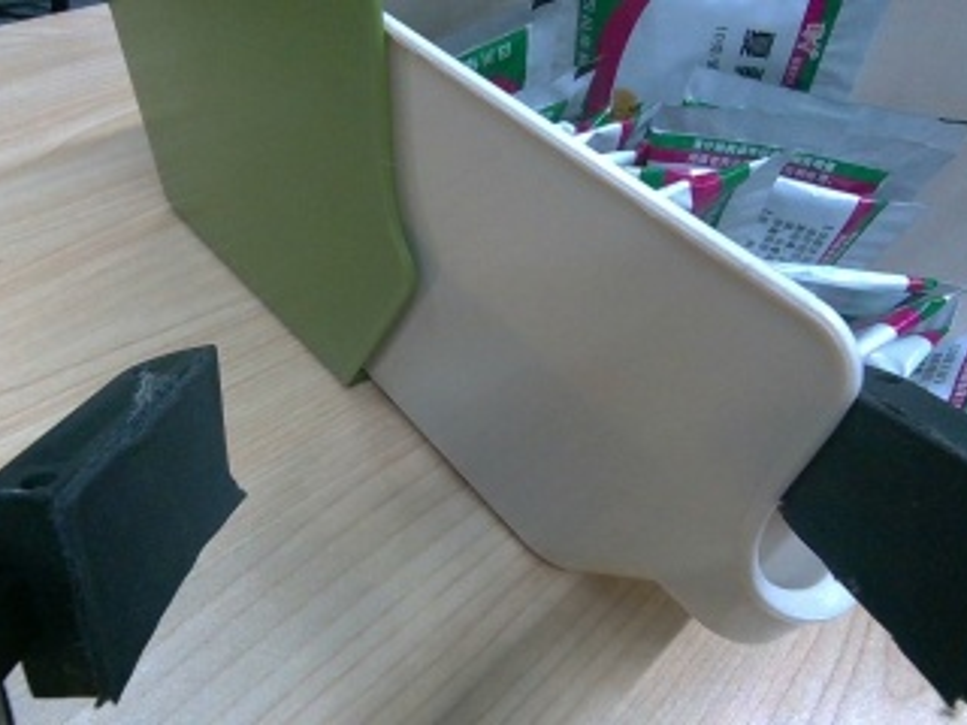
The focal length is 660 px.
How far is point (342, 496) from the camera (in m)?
0.182
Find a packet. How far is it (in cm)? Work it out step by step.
Pixel: (790, 43)
Edges: (575, 55), (862, 55)
Span in pixels = 862 - 575 = 287 px
Actual span: about 7.8 cm
Distance from the camera = focal length * actual span / span in pixels = 660 * 7.8 / 287 = 17.9 cm
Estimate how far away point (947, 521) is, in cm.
6.4
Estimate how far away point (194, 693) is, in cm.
14.8
